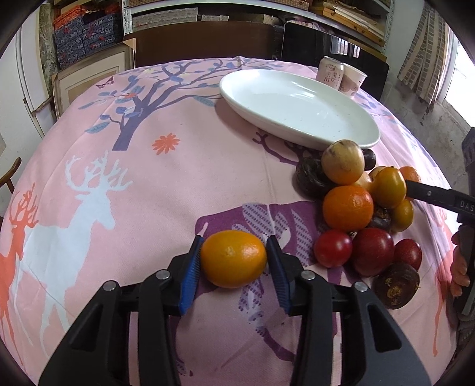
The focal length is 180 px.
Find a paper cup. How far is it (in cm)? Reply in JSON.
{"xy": [353, 78], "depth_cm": 30.9}
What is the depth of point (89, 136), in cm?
19.4
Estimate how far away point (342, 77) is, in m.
0.317
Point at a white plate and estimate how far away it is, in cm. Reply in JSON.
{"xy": [297, 109], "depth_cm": 25.5}
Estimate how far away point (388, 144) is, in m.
0.243
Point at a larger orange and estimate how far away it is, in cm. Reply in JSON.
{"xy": [233, 256], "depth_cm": 9.4}
